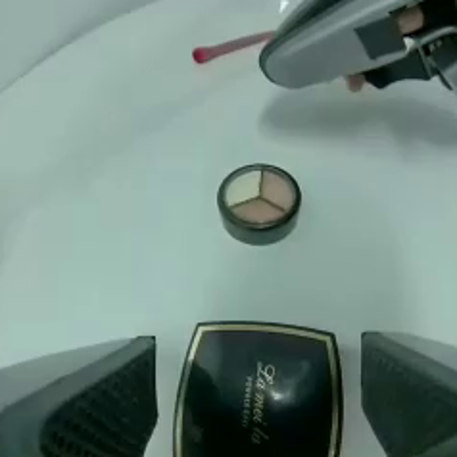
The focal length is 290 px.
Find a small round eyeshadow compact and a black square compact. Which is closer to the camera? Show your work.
Small round eyeshadow compact: at (262, 200), depth: about 16.5 cm
Black square compact: at (258, 406), depth: about 9.9 cm
Comparison: 9.9 < 16.5
Answer: black square compact
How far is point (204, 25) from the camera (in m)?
0.38
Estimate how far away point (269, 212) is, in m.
0.16
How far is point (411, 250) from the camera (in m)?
0.16
